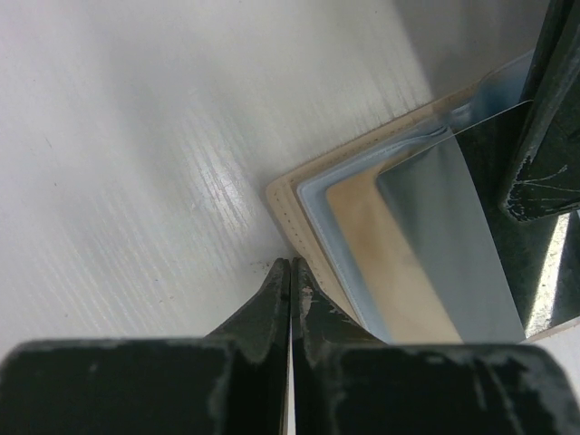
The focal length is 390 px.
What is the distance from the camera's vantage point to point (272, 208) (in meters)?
0.15

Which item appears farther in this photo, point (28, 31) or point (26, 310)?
point (26, 310)

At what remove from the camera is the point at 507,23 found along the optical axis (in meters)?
0.13

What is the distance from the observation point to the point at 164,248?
0.15m

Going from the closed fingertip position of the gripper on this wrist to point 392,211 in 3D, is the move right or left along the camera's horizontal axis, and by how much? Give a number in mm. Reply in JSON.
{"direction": "right", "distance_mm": 36}

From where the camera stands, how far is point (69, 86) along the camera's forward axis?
0.14m

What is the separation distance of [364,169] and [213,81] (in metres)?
0.06

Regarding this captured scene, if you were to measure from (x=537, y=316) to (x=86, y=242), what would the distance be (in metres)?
0.17

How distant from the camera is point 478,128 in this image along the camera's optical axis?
0.12m

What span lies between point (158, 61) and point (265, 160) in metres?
0.05

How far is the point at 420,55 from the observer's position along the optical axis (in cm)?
13.2

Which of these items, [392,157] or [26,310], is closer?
[392,157]

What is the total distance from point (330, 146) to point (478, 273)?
7.1 cm

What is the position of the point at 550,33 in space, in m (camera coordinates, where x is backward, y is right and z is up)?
(-0.102, 0.070, 0.049)

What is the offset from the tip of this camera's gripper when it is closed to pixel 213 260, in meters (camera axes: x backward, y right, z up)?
(-0.002, -0.030, 0.003)

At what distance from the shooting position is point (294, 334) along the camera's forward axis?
83 mm

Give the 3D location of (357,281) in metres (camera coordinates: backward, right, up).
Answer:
(-0.148, 0.026, -0.024)

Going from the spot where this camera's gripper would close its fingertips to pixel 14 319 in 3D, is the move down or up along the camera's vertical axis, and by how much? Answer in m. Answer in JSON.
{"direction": "down", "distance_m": 0.022}

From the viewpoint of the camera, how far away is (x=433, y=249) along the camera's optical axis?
0.462ft

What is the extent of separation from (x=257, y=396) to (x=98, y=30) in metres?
0.14

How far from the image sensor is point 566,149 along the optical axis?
0.339 feet

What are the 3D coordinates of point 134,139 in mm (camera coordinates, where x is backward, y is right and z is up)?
(-141, -56, 28)

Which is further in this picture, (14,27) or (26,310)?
(26,310)

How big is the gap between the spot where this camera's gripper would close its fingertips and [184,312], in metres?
0.05

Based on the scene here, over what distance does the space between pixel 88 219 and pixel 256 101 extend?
0.08m
